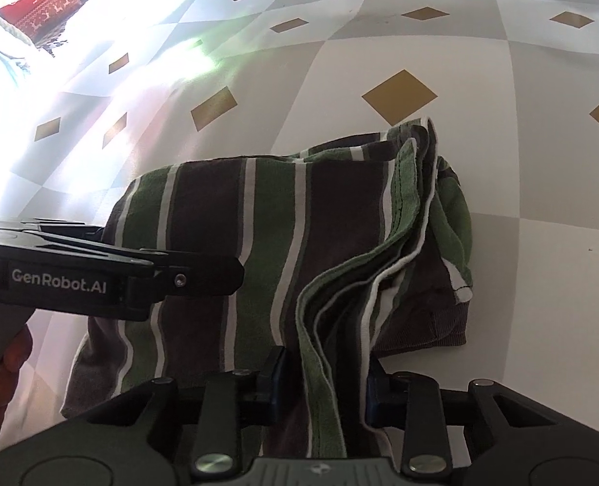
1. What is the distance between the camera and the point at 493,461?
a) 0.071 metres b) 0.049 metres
b
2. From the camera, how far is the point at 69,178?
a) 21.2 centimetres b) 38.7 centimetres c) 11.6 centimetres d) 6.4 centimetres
b
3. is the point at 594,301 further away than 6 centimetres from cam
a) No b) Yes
b
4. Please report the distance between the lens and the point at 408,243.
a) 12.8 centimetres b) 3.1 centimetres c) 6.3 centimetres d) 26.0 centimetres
a
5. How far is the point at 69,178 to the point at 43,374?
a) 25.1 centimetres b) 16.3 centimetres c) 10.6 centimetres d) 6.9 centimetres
a
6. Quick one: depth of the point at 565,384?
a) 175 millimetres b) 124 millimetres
b
